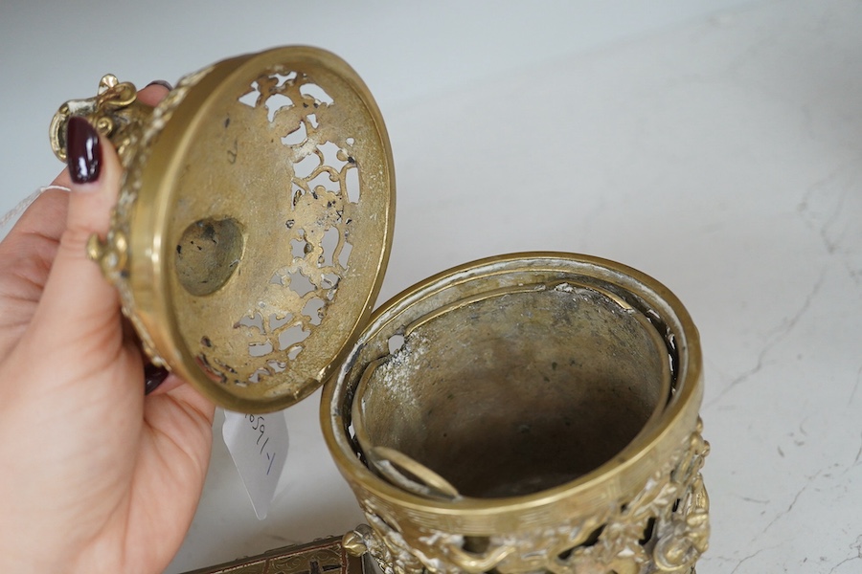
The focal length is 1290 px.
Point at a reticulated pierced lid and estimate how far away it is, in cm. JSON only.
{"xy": [258, 225], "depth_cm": 33.1}
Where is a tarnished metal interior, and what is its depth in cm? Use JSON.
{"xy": [514, 389], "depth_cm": 36.8}
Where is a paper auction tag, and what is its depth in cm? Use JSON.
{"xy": [258, 453], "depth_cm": 38.6}
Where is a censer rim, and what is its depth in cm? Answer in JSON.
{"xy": [573, 489], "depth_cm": 26.9}
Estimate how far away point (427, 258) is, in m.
0.49
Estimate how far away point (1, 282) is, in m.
0.35
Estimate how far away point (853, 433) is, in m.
0.38
